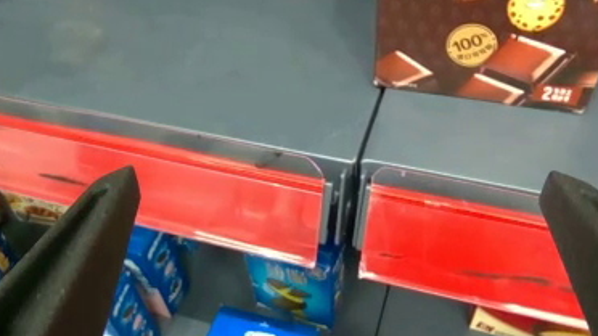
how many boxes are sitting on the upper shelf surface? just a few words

one box

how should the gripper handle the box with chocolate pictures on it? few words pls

gently by its sides, don't crush it

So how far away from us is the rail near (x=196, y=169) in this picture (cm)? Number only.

23.6

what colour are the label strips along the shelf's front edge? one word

red

